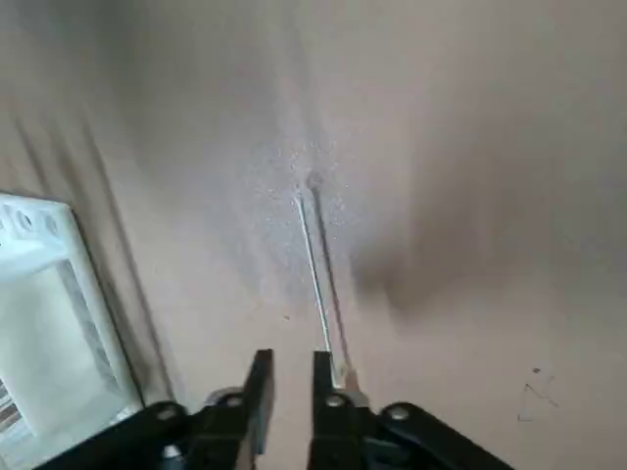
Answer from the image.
(1) I want to know how far the rack located at 39,314 is from the camera. Use centimetres. Answer in JSON.
Solution: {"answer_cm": 27.8}
(2) Let me check the distance from the rack located at 39,314 to the brush located at 316,265. Use centimetres. Answer in JSON.
Solution: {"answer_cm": 23.2}
(3) What's the camera depth reading for the surface at 415,320, in centimetres? Answer in JSON.
Solution: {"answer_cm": 16.5}
